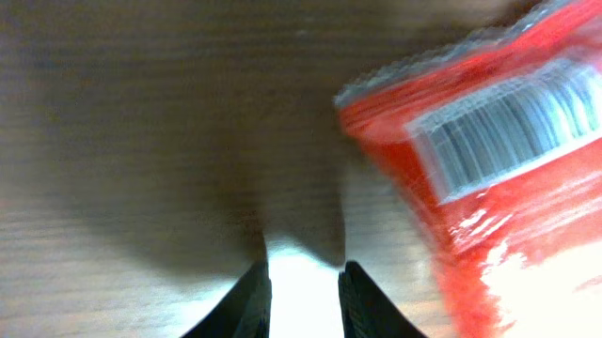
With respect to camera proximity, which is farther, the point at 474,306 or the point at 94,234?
the point at 474,306

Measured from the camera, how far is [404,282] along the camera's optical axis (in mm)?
109

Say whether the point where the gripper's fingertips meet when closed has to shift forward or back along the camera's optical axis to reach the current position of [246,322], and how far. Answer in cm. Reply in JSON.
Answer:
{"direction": "back", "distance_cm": 2.4}

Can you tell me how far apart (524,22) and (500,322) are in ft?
0.34

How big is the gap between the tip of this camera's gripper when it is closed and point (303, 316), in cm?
2.2

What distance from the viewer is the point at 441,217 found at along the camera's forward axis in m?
0.09

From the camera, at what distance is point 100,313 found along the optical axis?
3.75 inches

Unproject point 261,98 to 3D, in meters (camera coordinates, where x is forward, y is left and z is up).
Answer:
(0.083, 0.011, 0.019)

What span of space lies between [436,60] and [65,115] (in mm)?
101

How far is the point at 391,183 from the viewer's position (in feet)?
0.32

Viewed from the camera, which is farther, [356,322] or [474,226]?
[474,226]

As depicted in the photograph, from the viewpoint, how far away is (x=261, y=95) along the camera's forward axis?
3.26 inches

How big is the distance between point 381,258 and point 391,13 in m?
0.08

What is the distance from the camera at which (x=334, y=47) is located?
82 millimetres

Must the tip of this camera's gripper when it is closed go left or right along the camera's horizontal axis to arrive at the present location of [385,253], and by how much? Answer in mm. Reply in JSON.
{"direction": "right", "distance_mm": 29}

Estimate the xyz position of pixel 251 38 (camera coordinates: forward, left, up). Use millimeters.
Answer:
(78, 13, 34)

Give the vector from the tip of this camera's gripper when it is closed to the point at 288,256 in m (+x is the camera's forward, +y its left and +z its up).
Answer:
(0.004, 0.004, 0.005)

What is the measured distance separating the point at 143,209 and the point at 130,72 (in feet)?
0.12

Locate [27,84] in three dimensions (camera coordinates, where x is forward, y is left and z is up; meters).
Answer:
(0.074, 0.068, 0.021)

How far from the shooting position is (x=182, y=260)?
0.09 meters

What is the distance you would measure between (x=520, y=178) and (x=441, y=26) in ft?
0.17

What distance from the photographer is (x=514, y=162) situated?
8.5 centimetres

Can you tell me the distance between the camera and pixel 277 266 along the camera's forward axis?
0.10 m

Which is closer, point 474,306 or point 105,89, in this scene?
point 105,89
